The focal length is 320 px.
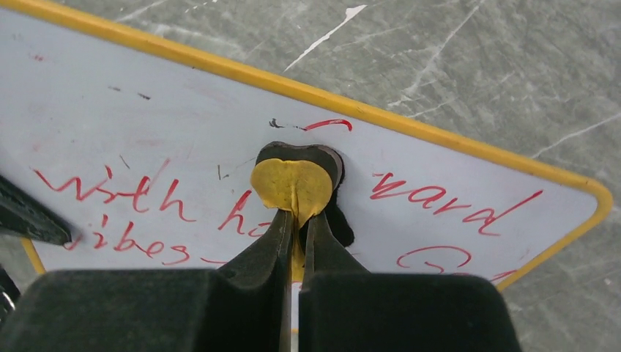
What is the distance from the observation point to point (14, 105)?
14.5cm

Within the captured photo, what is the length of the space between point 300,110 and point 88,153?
0.112 meters

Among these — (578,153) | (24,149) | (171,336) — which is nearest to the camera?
(171,336)

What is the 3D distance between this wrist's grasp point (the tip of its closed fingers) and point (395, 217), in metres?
0.052

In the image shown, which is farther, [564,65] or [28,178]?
[564,65]

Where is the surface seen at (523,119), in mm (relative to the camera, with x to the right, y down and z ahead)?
(190, -51, 290)

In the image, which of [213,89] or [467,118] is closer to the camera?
[213,89]

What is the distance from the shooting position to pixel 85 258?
0.663 feet

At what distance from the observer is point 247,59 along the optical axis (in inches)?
12.05

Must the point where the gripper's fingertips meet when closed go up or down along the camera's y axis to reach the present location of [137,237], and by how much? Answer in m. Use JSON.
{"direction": "down", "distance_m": 0.020}

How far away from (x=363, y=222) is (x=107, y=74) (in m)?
0.141

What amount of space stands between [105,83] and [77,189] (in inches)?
2.66

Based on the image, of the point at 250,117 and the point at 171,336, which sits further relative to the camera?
the point at 250,117

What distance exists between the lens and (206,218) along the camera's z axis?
18.1 centimetres

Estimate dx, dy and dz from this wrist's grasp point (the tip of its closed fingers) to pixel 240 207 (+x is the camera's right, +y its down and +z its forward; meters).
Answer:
(-0.036, -0.001, 0.025)

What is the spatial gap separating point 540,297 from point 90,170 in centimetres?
35.6

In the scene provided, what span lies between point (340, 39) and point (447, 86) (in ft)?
0.364

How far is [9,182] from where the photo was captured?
6.44 inches

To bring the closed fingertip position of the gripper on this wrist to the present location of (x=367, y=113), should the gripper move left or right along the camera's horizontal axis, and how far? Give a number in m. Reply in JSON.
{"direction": "right", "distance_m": 0.028}

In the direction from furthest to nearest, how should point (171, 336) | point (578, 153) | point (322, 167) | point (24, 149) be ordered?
point (578, 153) > point (24, 149) > point (322, 167) > point (171, 336)

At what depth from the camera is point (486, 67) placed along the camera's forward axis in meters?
0.294

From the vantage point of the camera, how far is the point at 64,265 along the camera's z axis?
0.205m

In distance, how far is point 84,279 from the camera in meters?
0.033

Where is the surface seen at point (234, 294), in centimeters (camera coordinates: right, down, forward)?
(-1.1, 1.6, 4.1)

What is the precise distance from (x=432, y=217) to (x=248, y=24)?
0.832 feet

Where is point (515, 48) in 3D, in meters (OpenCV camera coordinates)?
(0.187, -0.118, 0.294)

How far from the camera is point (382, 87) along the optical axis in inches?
11.73
